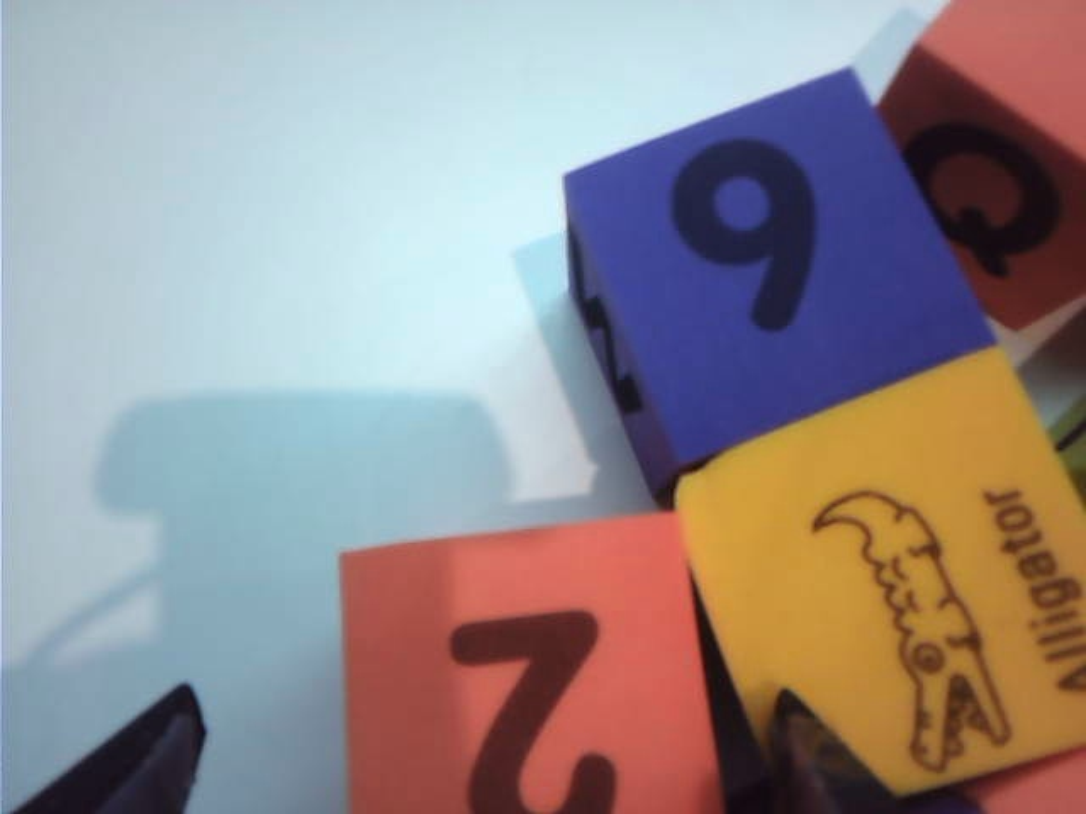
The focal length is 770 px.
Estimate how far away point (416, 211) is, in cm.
17.7
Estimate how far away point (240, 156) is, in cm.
18.2
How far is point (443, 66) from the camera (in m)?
0.185
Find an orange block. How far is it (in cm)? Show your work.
Position in the image: (526, 679)
Edge pixels: (346, 681), (700, 663)
Apparent size = √((700 - 346)² + (681 - 663)²) = 354 px
True size ≈ 4.9 cm
Depth = focal length × true size / apparent size = 770 × 4.9 / 354 = 10.7 cm
